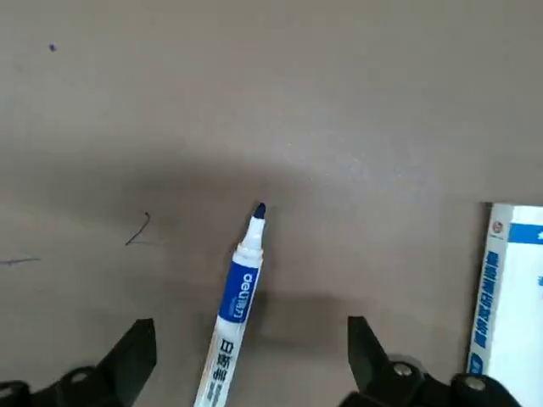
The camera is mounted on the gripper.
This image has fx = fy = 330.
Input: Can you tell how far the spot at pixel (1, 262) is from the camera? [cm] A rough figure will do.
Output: Around 16cm
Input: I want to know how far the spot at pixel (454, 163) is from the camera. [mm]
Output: Around 164mm
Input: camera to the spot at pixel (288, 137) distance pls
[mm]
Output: Around 162mm
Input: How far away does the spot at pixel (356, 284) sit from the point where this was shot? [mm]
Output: Around 168mm
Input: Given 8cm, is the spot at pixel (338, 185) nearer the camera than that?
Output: No
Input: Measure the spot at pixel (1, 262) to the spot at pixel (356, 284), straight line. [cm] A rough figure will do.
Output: Around 18cm
